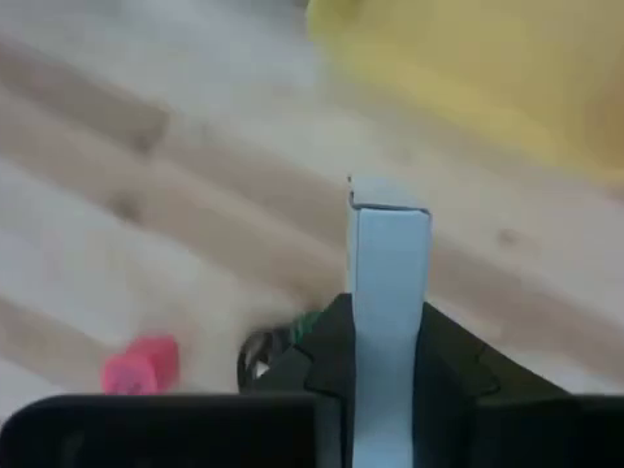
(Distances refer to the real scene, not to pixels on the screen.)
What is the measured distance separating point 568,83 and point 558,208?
0.253ft

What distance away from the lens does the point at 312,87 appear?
0.875ft

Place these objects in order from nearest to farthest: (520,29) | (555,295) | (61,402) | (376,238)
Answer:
(61,402), (376,238), (520,29), (555,295)

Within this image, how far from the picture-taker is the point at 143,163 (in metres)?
0.283

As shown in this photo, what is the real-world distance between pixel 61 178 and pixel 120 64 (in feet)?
0.279

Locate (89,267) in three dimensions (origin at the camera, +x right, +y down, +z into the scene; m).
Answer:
(-0.152, 0.023, 0.296)

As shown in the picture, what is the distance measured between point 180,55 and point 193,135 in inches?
1.98

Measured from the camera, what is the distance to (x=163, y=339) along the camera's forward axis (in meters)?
0.297

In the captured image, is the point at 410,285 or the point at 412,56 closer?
the point at 410,285

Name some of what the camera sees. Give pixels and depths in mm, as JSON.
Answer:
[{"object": "upright white box", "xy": [389, 312], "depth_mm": 82}, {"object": "yellow bin", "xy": [529, 72], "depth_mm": 251}]

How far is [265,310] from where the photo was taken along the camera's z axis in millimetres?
289

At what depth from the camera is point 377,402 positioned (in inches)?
3.38

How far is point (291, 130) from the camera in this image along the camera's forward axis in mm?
272

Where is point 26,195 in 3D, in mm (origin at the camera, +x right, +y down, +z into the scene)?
(-191, -26, 293)

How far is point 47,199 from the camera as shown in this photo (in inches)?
11.52

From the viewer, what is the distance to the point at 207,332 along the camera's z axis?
29.5 cm

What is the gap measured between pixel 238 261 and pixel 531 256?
193mm

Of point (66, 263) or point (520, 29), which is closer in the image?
point (520, 29)
